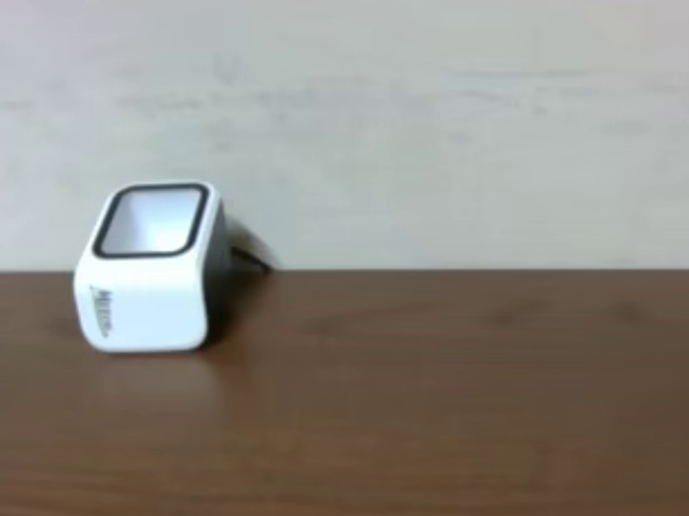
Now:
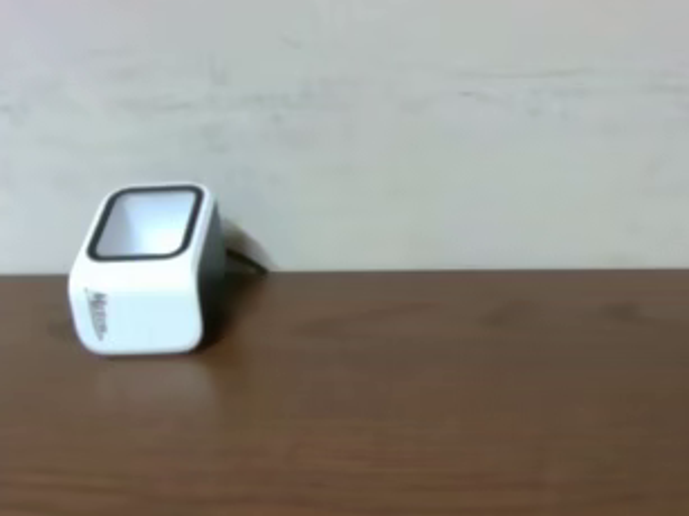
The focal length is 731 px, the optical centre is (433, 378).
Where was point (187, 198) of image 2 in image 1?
[192, 196]
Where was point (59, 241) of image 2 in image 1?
[64, 238]
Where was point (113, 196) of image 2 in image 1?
[118, 193]
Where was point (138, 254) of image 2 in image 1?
[143, 252]
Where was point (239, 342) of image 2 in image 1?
[243, 340]
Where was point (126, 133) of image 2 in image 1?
[132, 131]
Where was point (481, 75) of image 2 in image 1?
[487, 74]
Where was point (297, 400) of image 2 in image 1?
[301, 399]
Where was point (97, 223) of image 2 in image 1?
[102, 220]
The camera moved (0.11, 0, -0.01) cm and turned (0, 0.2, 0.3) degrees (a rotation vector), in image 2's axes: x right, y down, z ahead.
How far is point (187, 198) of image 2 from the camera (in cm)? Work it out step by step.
Same point in image 1: (192, 196)
Lens distortion: small
Corrected for the turn = (192, 196) rotated by (0, -0.2, -0.3) degrees = (188, 197)
Disparity in x = 188 - 187 = 1 px, too small to triangulate
Estimated depth: about 53.3 cm
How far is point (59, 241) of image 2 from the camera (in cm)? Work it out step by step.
Same point in image 1: (64, 238)
Lens distortion: small
Corrected for the turn = (64, 238) rotated by (0, -0.2, -0.3) degrees = (60, 240)
Disparity in x = 60 - 59 = 1 px, too small to triangulate
Estimated depth: about 63.1 cm
